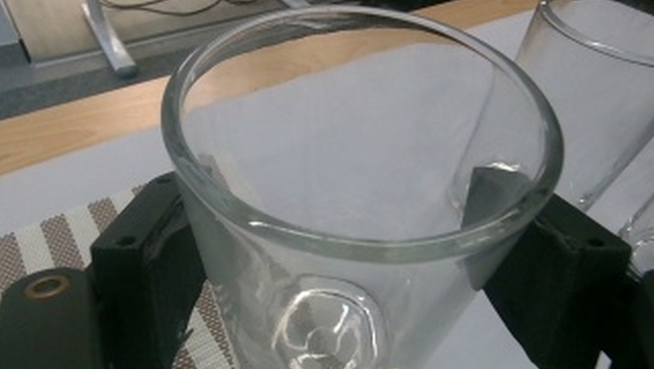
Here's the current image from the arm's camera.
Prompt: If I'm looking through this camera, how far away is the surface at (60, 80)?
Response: Around 1389 mm.

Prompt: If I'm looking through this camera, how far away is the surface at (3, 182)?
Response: Around 224 mm.

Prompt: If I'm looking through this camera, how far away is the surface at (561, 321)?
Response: Around 78 mm.

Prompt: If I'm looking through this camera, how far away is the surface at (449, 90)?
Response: Around 103 mm.

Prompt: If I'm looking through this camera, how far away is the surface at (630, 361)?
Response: Around 70 mm.

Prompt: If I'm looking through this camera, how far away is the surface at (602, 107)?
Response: Around 160 mm.

